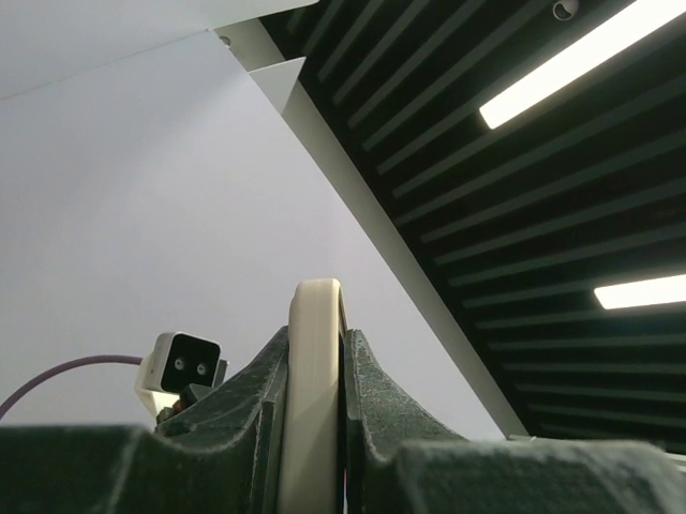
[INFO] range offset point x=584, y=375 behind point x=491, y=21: 56 cm
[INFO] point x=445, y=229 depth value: 286 cm
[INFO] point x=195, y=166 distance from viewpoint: 83 cm
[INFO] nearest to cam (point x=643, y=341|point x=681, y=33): point x=681, y=33
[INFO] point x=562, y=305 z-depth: 263 cm
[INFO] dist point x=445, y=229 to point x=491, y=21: 117 cm
